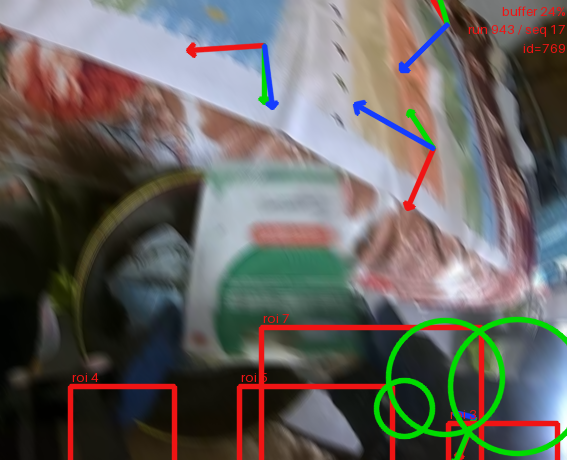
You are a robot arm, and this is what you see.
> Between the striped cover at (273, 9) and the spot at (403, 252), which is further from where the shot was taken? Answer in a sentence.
That would be the spot at (403, 252).
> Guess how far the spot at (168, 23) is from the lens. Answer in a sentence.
It's 17.3 centimeters away.
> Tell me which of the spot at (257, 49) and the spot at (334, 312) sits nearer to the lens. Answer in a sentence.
That's the spot at (334, 312).
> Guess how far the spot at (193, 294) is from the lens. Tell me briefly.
Somewhere near 10.5 centimeters.
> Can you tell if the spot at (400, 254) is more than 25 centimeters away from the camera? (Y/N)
Y
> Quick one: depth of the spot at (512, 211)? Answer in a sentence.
It's roughly 63.4 centimeters from the lens.
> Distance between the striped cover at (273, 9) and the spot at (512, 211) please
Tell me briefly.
Somewhere around 76.9 centimeters.
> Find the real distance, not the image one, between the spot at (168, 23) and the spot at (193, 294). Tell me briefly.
Roughly 20.2 centimeters in a straight line.
